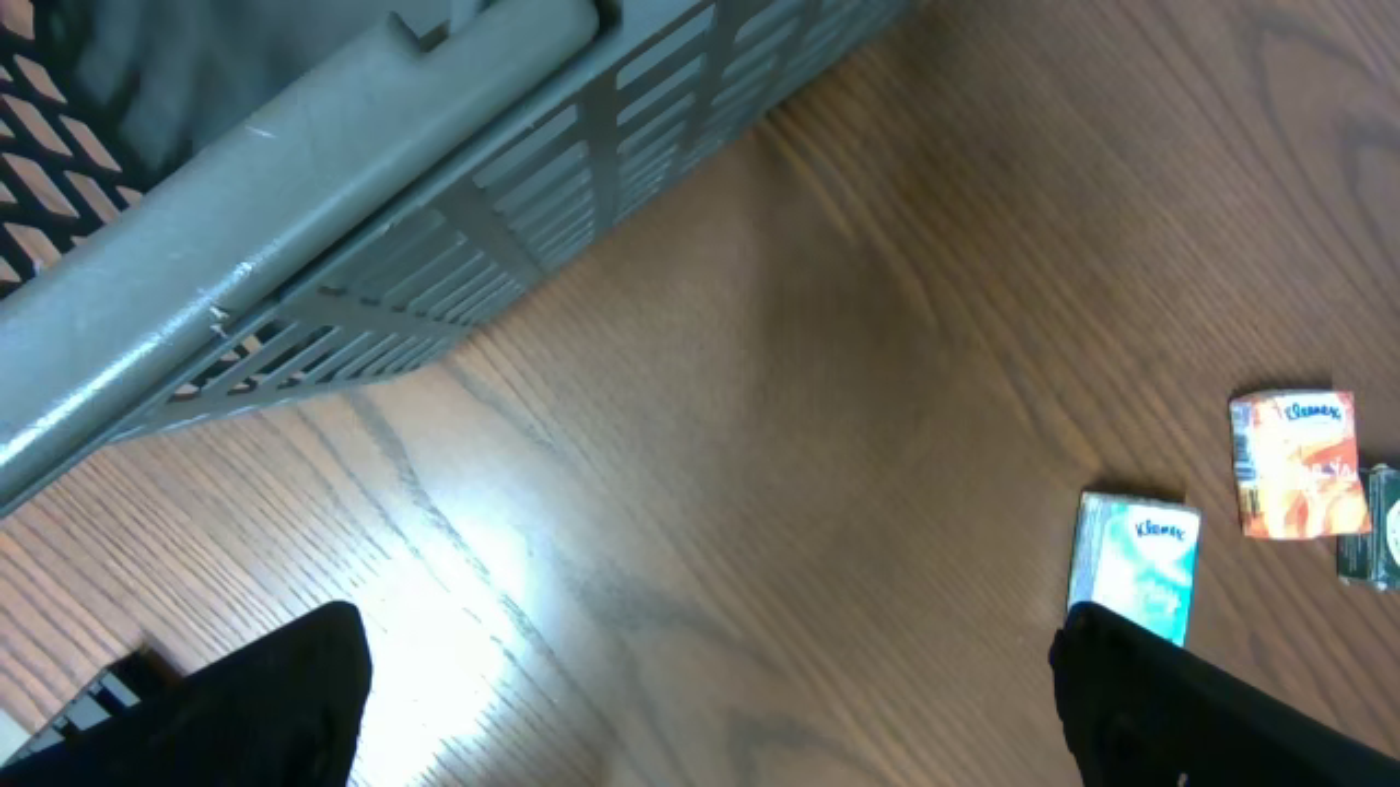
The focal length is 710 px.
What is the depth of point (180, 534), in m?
0.331
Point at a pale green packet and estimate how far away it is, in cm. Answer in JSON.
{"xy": [1140, 534], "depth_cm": 34.4}
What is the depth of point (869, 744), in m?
0.361
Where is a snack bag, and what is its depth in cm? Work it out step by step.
Pixel: (1296, 425)
Edge pixels: (1293, 391), (1306, 535)
Span in pixels = sqrt((1306 - 1293)**2 + (535 - 391)**2) = 145 px
Real span ~ 7.3 cm
Distance from the camera = focal length * real span / span in pixels = 710 * 7.3 / 145 = 35.7 cm
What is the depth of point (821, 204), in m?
0.362
